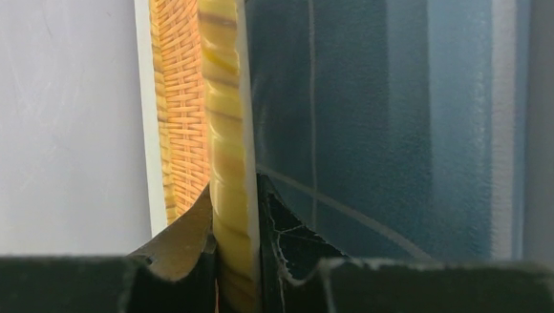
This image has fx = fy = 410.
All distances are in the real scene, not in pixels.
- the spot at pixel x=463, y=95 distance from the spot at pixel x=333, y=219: 2.6 inches
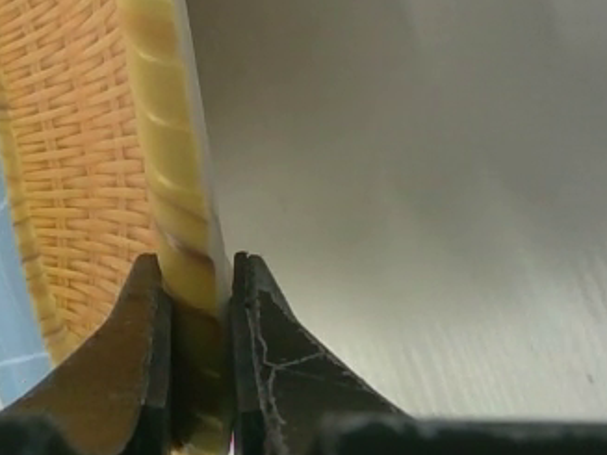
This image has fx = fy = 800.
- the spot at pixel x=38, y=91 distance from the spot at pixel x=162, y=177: 4.9 inches
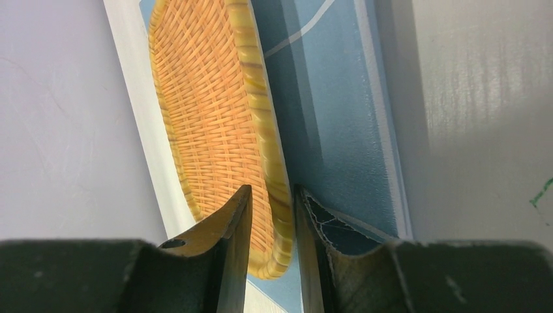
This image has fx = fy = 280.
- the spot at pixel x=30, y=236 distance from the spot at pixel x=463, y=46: 32.2 inches
